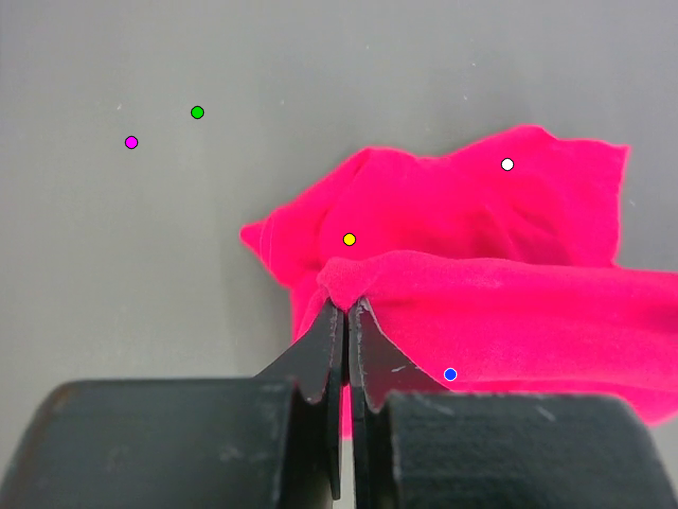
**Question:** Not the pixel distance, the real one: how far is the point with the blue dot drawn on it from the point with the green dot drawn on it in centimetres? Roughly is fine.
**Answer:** 24 cm

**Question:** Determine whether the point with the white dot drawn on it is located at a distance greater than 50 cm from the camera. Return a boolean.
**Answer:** false

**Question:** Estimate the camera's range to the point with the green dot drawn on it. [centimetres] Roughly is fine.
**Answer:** 29 cm

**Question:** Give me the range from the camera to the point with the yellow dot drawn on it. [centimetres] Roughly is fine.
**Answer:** 28 cm

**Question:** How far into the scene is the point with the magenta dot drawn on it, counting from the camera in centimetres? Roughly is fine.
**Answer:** 28 cm

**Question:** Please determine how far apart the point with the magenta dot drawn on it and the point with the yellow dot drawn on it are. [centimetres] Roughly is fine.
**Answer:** 16 cm

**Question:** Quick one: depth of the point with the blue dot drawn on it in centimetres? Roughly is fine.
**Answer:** 18 cm

